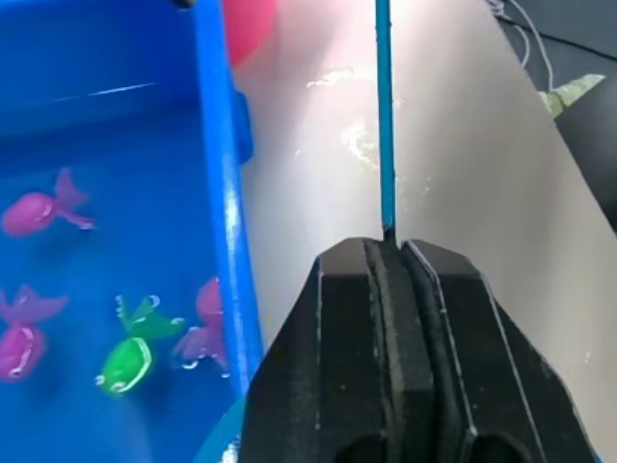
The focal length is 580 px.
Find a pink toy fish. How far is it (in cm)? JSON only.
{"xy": [22, 343], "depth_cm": 24.4}
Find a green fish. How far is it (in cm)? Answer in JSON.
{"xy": [130, 361], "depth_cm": 23.4}
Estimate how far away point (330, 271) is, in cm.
7.4
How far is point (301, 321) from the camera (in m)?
0.07
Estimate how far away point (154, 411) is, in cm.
23.3
